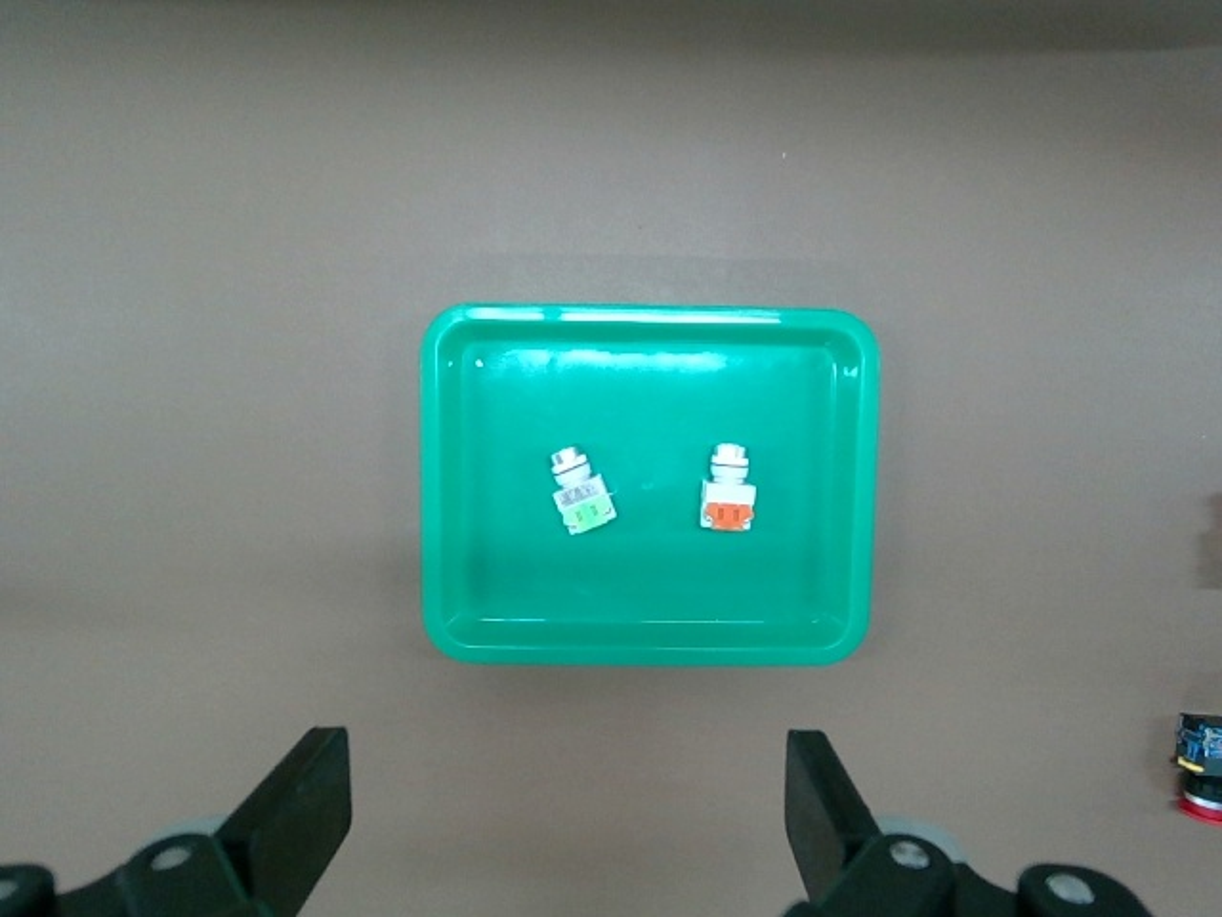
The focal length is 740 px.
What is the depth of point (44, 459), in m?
0.556
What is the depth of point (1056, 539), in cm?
57.5
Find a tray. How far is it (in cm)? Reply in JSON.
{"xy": [480, 593], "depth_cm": 57.0}
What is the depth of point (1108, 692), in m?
0.585
